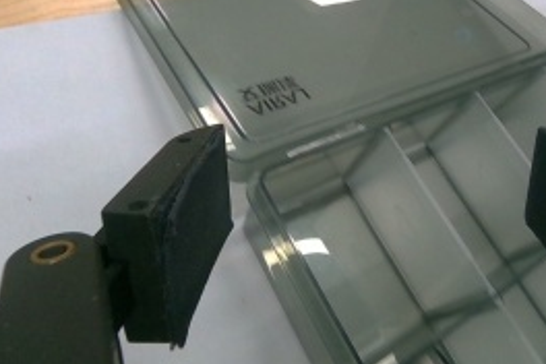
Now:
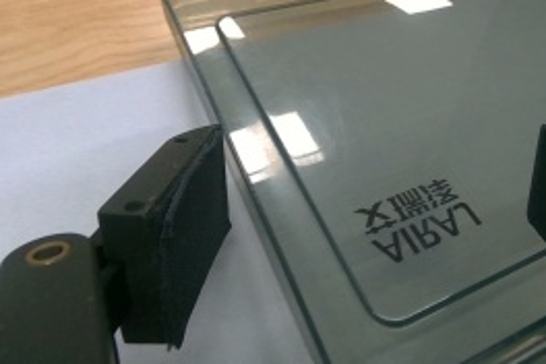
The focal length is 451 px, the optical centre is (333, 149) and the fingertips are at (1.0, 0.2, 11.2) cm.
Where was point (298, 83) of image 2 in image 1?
[203, 28]
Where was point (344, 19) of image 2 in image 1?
out of view
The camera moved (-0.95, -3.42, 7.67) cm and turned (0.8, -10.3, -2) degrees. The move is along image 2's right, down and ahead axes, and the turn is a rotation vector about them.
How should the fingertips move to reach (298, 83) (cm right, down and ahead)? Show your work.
In image 1: (203, 28)
Lens distortion: small
Corrected for the turn = (203, 28) rotated by (-0.8, 10.3, 2) degrees = (292, 36)
Disparity in y = 36 - 83 = -47 px
Pixels from centre = 36 - 149 = -113 px
Depth = (focal length * move down - pixels from centre * move ahead) / disparity = (451 * (-3.42) - (-113) * 7.67) / (-47) = (-1542.42 - (-866.71)) / (-47) = -675.71 / (-47) = 14.4 cm
Right of the camera = (x - centre x) * depth / focal length = (298 - 333) * 14.4 / 451 = -1.1 cm
Down from the camera = (y - centre y) * depth / focal length = (83 - 149) * 14.4 / 451 = -2.1 cm
From the fingertips = (right, down, depth) - fingertips = (-1.1, -2.1, 14.4) - (1.0, 0.2, 11.2) = (-2.1, -2.3, 3.2) cm
Between the fingers? no
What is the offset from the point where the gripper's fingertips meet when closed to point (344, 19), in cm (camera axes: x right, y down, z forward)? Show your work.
In image 1: out of view, so can't triangulate
Depth by eye: about 15.2 cm
Right of the camera = (x - centre x) * depth / focal length = (344 - 333) * 15.2 / 451 = 0.4 cm
Down from the camera = (y - centre y) * depth / focal length = (19 - 149) * 15.2 / 451 = -4.4 cm
From the fingertips = (right, down, depth) - fingertips = (0.4, -4.4, 15.2) - (1.0, 0.2, 11.2) = (-0.6, -4.6, 4.0) cm
Between the fingers? no
